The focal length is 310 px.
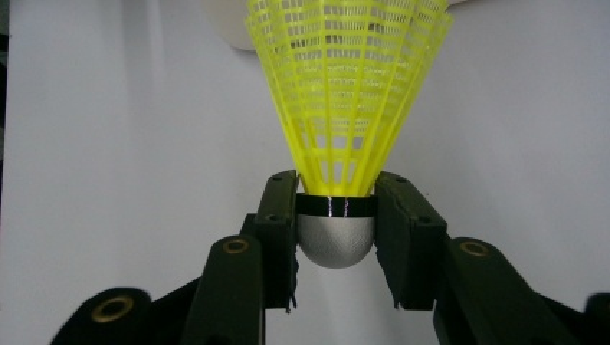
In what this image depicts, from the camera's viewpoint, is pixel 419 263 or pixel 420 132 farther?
pixel 420 132

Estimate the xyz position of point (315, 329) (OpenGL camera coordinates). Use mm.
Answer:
(6, -83, -165)

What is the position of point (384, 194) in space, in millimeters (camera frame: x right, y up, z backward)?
(23, -6, -88)

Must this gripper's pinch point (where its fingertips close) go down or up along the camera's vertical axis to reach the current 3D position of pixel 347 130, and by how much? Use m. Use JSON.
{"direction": "up", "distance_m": 0.018}

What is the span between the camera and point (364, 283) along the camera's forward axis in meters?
0.170

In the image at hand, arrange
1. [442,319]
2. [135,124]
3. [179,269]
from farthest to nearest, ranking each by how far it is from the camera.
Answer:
[135,124]
[179,269]
[442,319]

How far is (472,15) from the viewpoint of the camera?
22.3 cm

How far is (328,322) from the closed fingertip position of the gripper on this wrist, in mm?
90

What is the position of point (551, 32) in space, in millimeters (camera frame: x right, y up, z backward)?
(171, 97, -215)

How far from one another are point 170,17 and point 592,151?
0.303m

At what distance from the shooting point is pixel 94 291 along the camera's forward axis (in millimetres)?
180

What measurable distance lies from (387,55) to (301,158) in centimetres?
3.6

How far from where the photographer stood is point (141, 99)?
0.220m

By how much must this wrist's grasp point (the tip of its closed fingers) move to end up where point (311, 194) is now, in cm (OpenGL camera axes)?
(-0.7, 0.0, 2.1)

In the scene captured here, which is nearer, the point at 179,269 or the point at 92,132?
the point at 179,269

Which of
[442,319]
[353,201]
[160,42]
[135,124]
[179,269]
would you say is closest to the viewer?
[442,319]

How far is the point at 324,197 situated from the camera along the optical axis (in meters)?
0.088

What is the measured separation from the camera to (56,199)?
0.200m

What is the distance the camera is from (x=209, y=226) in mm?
187

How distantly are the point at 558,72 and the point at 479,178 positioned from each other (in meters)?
0.096

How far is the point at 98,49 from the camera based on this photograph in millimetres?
237

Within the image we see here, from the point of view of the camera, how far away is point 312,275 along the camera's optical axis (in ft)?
0.570

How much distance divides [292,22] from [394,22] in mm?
25

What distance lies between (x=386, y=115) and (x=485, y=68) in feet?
0.548

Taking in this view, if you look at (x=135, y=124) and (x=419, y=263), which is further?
(x=135, y=124)

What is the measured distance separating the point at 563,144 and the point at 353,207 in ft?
0.582

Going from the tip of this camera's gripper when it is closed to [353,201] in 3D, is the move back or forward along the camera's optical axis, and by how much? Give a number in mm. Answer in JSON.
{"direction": "back", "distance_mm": 24}
